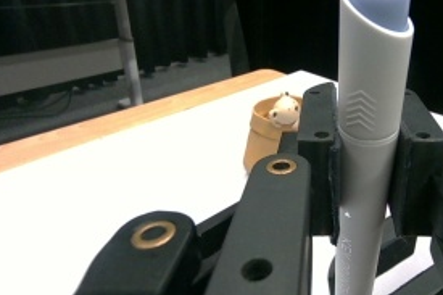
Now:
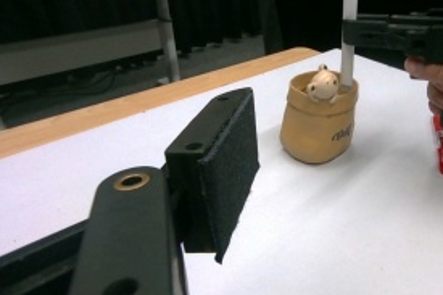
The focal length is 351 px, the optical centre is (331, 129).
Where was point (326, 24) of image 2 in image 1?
[292, 45]
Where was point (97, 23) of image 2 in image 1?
[52, 42]
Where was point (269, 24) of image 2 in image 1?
[235, 45]
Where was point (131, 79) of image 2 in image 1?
[89, 101]
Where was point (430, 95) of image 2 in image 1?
hidden
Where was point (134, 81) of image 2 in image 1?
[92, 102]
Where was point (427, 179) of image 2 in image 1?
hidden
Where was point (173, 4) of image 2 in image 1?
[135, 23]
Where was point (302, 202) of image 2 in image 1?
hidden
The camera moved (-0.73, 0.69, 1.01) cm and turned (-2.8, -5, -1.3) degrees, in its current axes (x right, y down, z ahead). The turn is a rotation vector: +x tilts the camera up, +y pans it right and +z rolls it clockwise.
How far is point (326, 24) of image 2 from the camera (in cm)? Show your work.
Match in image 1: (292, 45)
Lens distortion: small
Corrected for the turn = (292, 45) rotated by (2.8, 5, 1.3) degrees = (325, 27)
Shift in y = 27 - 24 = 3 px, too small to triangulate
Depth ≈ 145.3 cm
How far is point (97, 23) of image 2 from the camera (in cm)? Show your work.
Match in image 1: (52, 42)
Lens distortion: small
Corrected for the turn = (52, 42) rotated by (2.8, 5, 1.3) degrees = (98, 24)
Shift in x = 98 - 97 = 1 px, too small to triangulate
Depth ≈ 189.2 cm
